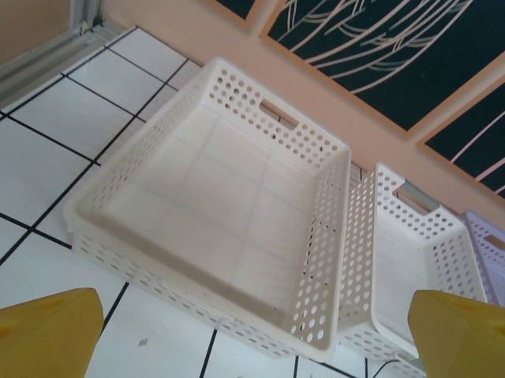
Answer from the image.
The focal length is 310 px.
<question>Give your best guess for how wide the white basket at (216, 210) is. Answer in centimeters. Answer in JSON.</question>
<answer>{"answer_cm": 25.1}</answer>
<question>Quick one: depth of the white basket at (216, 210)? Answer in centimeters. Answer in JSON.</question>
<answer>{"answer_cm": 39.6}</answer>
